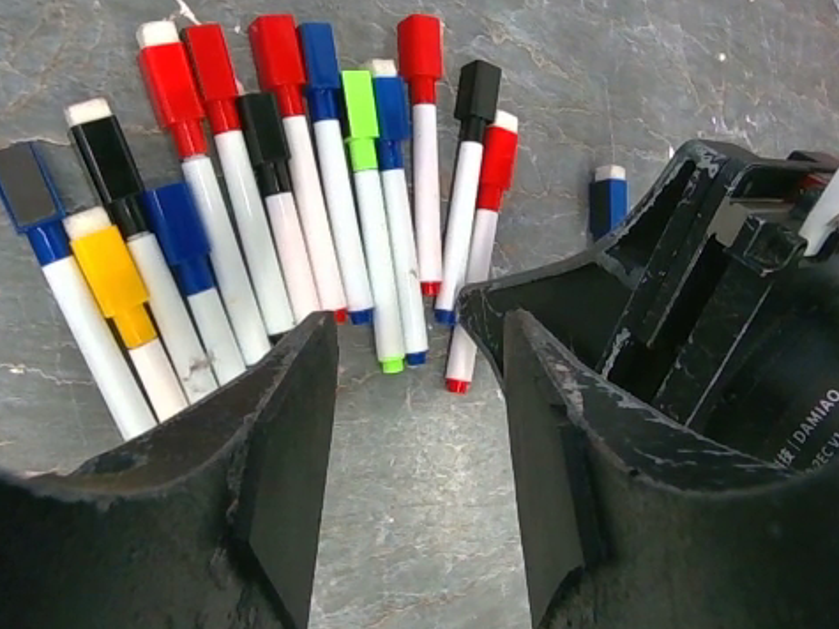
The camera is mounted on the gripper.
**Question:** Work out how far the red pen cap @ (204, 41) is from the camera's viewpoint.
A: 10.6 centimetres
B: 21.2 centimetres
**Answer:** B

**Question:** I need to center on the plastic cap @ (361, 121). Shift left or right?
A: right
B: left
**Answer:** B

**Question:** How far should you strafe to line up with the blue pen cap @ (173, 214)?
A: left by 7.3 centimetres
B: right by 7.3 centimetres
**Answer:** A

**Question:** Is the red pen cap @ (204, 41) within 4 centimetres of the gripper's line of approach?
A: No
B: Yes
**Answer:** A

**Question:** how far is the blue pen cap @ (173, 214) in front of gripper along the direction its pointing
A: 11.6 centimetres
B: 5.6 centimetres
C: 24.1 centimetres
D: 49.9 centimetres
**Answer:** B

**Question:** What's the remaining forward stroke to the plastic cap @ (361, 121)?
A: 6.8 centimetres
B: 10.5 centimetres
C: 16.0 centimetres
**Answer:** B

